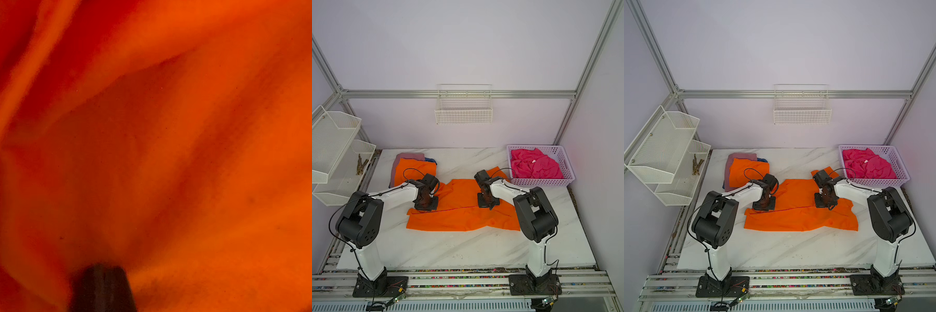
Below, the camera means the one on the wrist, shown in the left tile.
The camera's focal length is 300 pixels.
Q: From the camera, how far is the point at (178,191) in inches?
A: 3.6 inches.
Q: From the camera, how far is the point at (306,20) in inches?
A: 2.8 inches.
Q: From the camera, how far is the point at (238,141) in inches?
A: 3.3 inches.
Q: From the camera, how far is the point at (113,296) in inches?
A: 3.3 inches.
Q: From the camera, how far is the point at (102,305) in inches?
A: 3.2 inches.
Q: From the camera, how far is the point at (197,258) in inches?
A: 4.0 inches.
